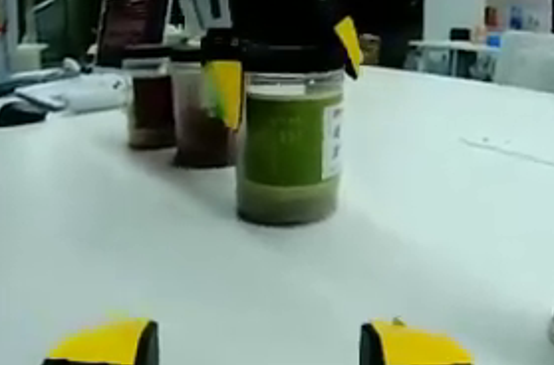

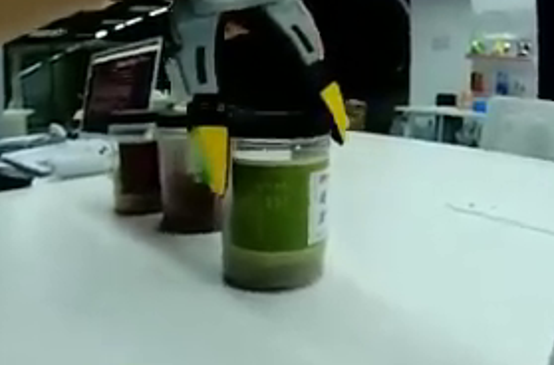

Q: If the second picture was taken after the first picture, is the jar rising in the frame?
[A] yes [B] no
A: [B]
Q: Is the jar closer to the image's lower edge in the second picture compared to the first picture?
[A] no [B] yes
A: [B]
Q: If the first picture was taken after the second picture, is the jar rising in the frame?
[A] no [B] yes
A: [B]
